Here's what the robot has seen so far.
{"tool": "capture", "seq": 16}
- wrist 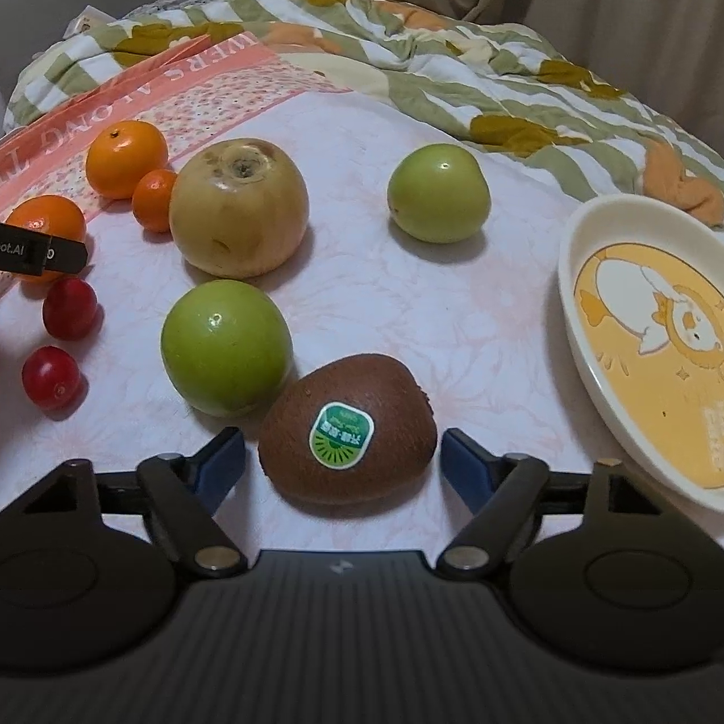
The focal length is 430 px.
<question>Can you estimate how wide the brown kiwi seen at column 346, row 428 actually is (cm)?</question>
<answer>Approximately 6.2 cm</answer>
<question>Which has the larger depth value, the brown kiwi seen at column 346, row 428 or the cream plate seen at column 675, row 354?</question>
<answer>The cream plate</answer>
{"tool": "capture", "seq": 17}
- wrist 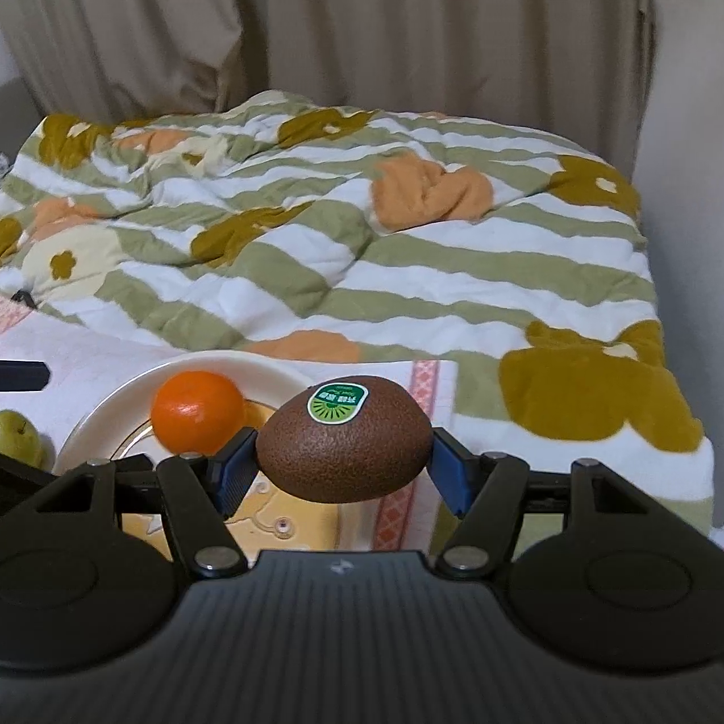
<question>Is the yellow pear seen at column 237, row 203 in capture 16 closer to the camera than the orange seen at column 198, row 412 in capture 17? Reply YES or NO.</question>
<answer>YES</answer>
